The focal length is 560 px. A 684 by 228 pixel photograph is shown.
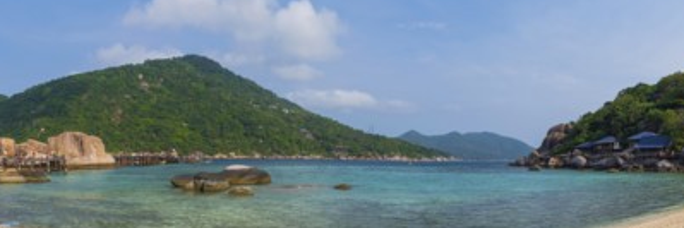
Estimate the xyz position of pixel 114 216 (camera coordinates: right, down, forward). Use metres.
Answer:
(-10.01, 4.58, 27.11)

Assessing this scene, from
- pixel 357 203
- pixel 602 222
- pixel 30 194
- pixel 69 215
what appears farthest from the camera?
pixel 30 194

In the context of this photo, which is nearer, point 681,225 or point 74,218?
point 681,225

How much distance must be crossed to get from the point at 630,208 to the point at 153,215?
23353 mm

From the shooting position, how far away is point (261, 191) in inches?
1599

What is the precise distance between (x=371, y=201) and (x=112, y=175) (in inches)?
1731

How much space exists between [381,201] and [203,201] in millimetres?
10322

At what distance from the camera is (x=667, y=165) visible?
225 feet

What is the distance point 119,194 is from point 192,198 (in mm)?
6167

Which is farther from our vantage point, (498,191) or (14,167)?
(14,167)

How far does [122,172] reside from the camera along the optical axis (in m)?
79.2

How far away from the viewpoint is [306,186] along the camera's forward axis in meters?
46.2

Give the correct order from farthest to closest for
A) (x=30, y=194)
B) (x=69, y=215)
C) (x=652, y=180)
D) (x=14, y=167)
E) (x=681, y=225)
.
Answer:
(x=14, y=167) > (x=652, y=180) > (x=30, y=194) > (x=69, y=215) > (x=681, y=225)

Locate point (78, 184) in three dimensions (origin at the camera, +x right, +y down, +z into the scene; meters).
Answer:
(-22.04, 5.92, 51.88)

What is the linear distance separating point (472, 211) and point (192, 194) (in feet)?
64.4

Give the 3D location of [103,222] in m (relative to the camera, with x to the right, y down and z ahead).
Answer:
(-9.77, 4.49, 25.40)

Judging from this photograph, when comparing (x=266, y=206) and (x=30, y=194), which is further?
(x=30, y=194)

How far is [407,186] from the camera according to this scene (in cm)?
5007

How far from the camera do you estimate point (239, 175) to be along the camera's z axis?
45.9 meters

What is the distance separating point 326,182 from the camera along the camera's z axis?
5274cm

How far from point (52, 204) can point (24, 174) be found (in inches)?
1115

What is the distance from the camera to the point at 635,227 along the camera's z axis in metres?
20.2

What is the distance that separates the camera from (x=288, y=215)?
89.9ft
